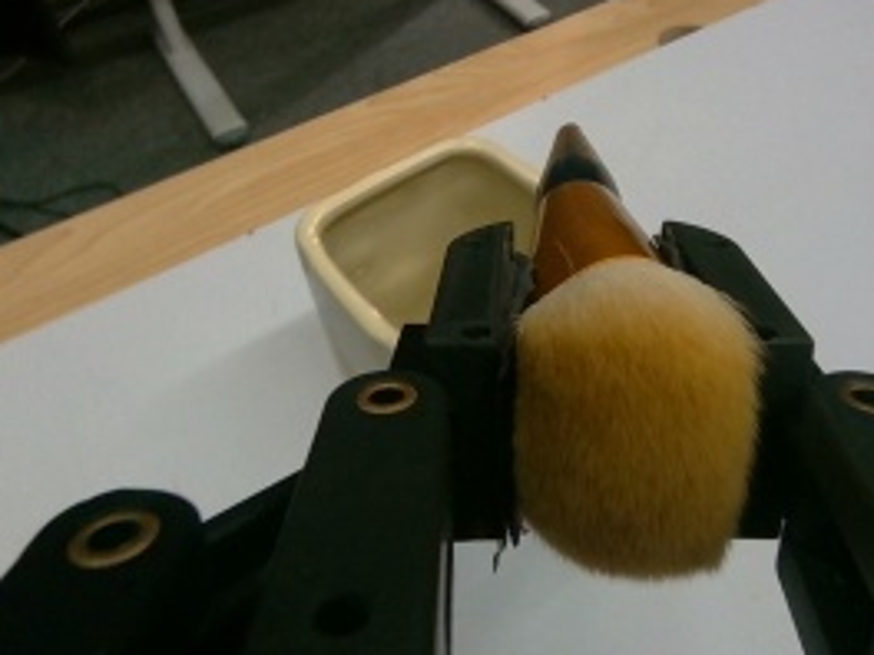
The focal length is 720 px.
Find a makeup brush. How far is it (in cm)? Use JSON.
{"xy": [640, 352], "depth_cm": 7.2}
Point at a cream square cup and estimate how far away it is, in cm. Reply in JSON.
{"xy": [375, 233], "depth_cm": 26.1}
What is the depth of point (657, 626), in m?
0.249
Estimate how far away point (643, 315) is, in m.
0.074
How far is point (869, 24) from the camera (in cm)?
51.2
